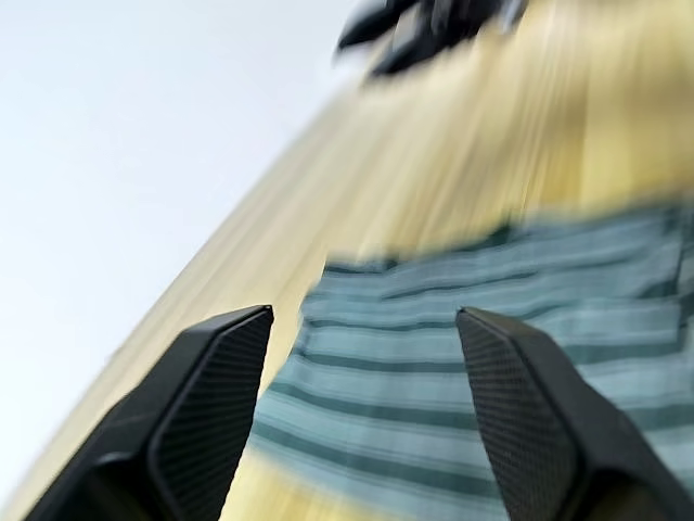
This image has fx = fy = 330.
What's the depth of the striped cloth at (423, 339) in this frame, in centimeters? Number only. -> 26.4
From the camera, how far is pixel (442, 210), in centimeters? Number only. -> 36.0
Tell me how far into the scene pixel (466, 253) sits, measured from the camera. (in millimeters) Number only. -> 298
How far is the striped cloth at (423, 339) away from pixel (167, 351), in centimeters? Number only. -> 22.2
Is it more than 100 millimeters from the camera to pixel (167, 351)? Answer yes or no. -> No.
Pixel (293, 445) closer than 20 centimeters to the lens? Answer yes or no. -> No.
